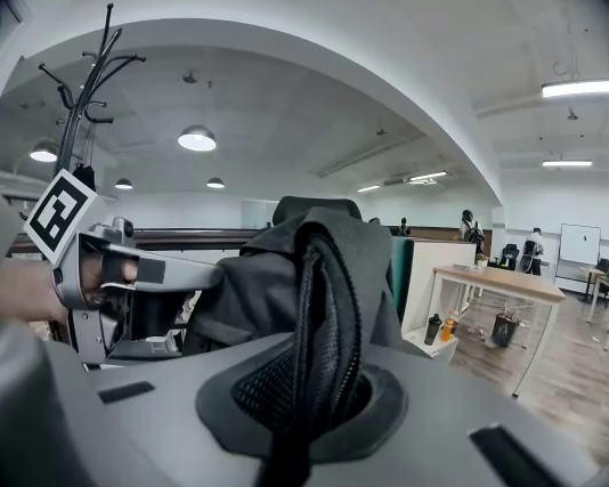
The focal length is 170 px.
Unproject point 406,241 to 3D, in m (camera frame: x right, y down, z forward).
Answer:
(0.701, -0.019, 1.085)

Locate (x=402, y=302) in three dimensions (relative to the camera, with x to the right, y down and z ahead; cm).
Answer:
(70.2, 42.5, 110.5)

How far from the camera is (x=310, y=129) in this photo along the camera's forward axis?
3.450m

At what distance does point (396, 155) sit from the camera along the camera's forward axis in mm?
4039

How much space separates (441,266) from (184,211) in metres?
6.032

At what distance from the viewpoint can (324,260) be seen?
0.090 meters

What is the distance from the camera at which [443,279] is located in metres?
1.236

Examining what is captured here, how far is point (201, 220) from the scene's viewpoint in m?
4.895

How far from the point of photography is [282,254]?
14.7cm

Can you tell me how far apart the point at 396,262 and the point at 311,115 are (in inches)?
130.79

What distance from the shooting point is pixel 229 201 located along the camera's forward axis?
5226 millimetres

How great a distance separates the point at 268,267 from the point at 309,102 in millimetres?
3555

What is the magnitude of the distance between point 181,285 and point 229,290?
0.137ft

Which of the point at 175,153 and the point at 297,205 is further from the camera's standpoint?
the point at 175,153

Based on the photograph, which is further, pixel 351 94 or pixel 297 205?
pixel 351 94

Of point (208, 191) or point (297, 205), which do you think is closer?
point (297, 205)

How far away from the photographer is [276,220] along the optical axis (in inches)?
26.37
